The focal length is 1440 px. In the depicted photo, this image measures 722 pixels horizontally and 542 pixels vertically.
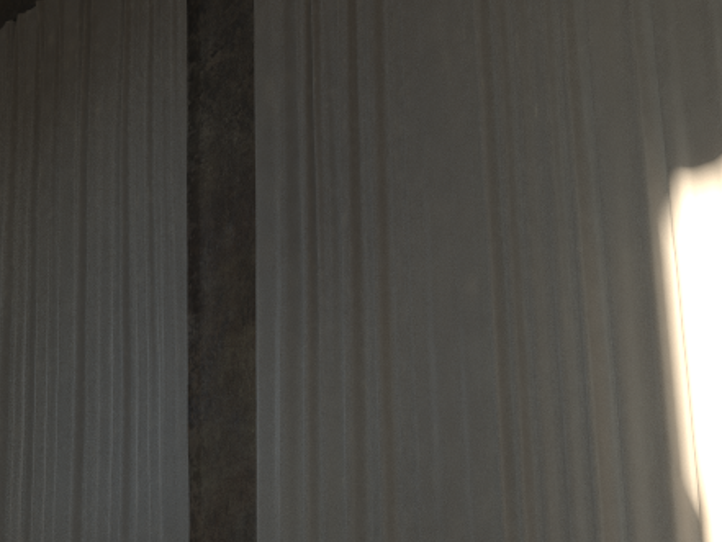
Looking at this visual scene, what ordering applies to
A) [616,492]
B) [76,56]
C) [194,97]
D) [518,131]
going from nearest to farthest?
[616,492], [518,131], [194,97], [76,56]

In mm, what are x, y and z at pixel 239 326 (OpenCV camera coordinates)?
(-1004, 474, 12278)

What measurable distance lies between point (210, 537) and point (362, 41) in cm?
424

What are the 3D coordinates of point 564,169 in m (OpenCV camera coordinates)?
(1.38, -0.69, 9.71)

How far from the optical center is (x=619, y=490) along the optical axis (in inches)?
351

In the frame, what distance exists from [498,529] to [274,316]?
3.02 metres

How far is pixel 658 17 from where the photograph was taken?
9.27 m

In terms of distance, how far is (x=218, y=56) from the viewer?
13256 mm

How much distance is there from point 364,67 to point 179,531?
4.11 m

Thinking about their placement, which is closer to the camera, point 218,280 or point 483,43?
point 483,43

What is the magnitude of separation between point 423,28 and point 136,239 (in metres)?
3.73

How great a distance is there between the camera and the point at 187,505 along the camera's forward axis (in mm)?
12120

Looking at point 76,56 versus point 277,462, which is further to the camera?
point 76,56

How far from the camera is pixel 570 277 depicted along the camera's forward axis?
9477 millimetres

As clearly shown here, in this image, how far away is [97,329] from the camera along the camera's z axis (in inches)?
535

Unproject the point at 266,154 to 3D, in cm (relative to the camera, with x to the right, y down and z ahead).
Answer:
(-77, -96, 1218)

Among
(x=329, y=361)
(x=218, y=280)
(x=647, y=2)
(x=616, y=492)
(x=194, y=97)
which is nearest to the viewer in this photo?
(x=616, y=492)

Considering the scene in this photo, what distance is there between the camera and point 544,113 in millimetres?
9877

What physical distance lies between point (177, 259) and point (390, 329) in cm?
289

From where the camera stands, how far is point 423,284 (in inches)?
413

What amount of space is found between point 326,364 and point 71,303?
3.87 meters

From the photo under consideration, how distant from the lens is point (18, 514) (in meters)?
14.0

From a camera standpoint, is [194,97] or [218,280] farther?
[194,97]
